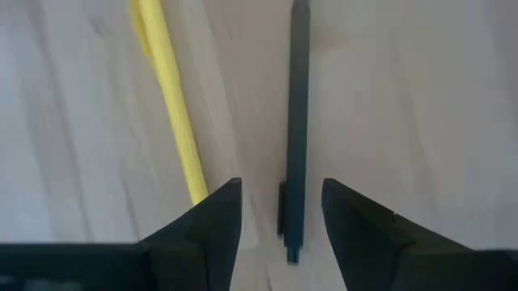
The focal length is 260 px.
hey, is the gripper to the right of the yellow pen at (171,98) right now?
A. No B. Yes
B

To bring the yellow pen at (171,98) to the slim dark pen at (297,121), is the motion to the right or to the left in the image?
A. left B. right
B

